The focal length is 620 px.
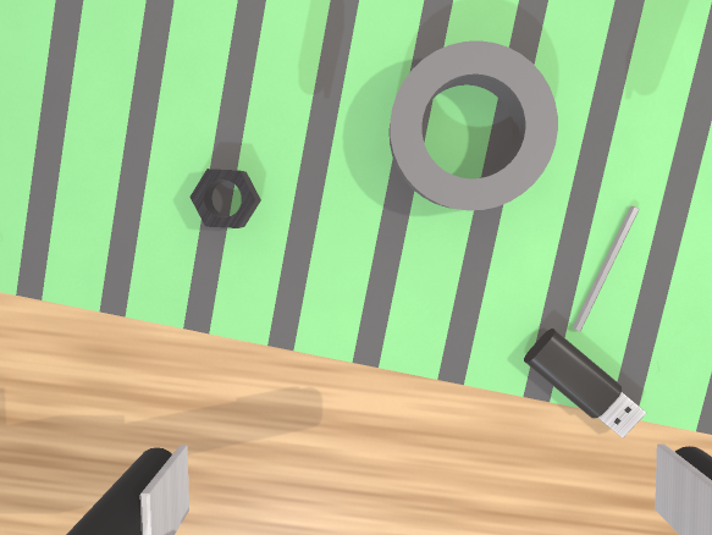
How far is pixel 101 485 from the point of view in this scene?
0.762ft

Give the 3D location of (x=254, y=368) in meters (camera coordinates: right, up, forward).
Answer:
(-0.037, -0.036, 0.225)

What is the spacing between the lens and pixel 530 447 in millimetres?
225

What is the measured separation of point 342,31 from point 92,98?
0.090m

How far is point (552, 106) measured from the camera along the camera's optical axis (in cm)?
19.1

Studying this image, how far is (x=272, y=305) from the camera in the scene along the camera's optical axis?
0.725 ft

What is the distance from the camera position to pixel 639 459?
22.4 cm

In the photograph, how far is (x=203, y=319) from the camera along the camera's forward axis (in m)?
0.222

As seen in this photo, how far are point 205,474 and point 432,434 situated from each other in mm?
85

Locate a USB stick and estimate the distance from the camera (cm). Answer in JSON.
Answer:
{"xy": [583, 382], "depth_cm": 21.1}

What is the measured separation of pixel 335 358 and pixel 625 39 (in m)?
0.146

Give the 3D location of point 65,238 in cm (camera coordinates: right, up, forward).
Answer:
(-10.3, 1.0, 22.1)

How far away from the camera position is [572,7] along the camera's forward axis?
0.675 ft

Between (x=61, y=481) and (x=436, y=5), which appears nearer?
(x=436, y=5)

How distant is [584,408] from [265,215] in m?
0.128

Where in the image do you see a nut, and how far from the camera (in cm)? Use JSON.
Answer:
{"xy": [207, 198], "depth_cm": 21.1}

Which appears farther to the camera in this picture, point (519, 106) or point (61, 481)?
point (61, 481)

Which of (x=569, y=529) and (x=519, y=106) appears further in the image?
(x=569, y=529)

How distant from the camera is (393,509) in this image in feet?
0.752
